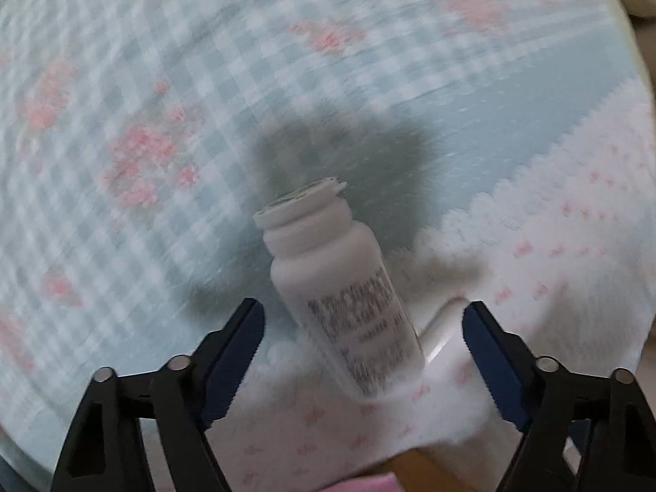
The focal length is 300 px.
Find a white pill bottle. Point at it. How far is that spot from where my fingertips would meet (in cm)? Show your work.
Where the fingertips would meet: at (363, 306), depth ≈ 13.1 cm
White pill bottle: at (335, 278), depth ≈ 10.5 cm
Forward = object depth - fingertip depth = 10.5 - 13.1 = -2.6 cm
Right of the fingertips ≈ -1.0 cm
Down from the fingertips ≈ -1.7 cm
Distance = sqrt(forward^2 + right^2 + down^2) = sqrt((-2.6)^2 + (-1.0)^2 + (-1.7)^2) = 3.3 cm
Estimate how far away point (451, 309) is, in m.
0.174
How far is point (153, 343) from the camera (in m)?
0.123
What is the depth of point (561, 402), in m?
0.053
